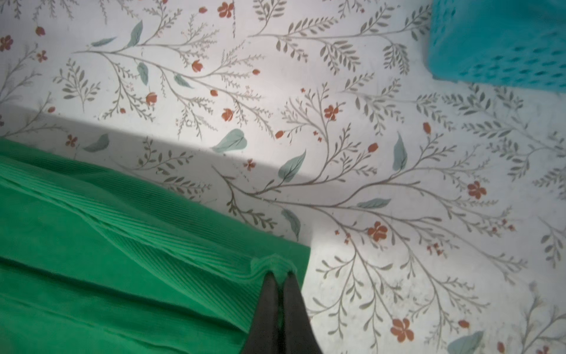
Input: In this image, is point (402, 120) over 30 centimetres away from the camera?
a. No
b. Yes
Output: a
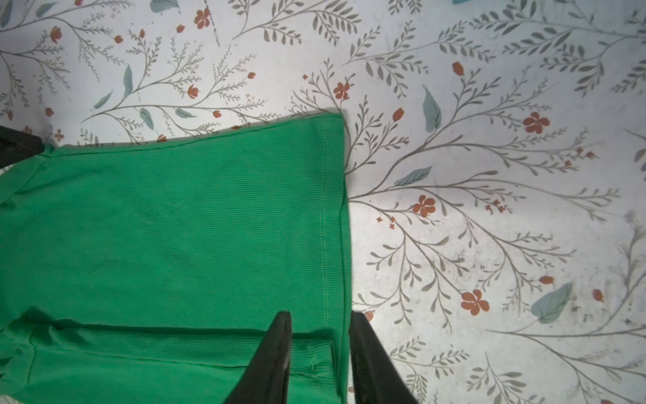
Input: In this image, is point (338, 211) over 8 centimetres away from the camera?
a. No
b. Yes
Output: b
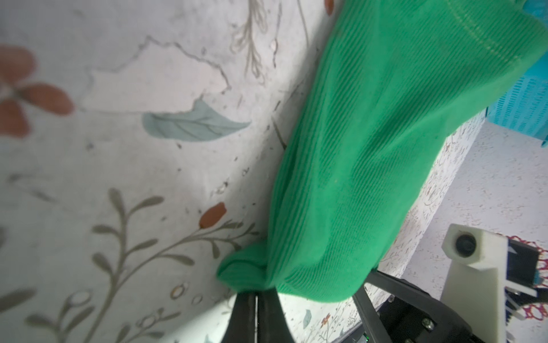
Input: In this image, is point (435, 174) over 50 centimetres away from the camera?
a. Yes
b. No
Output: b
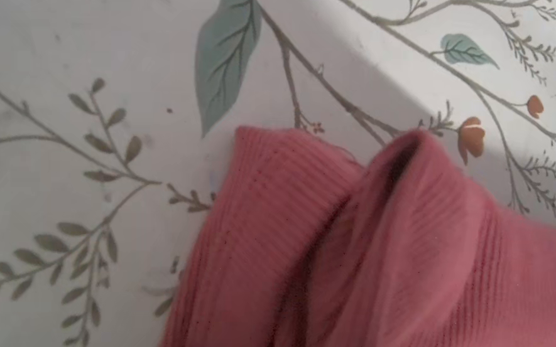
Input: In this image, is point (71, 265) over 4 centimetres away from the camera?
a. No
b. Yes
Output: b
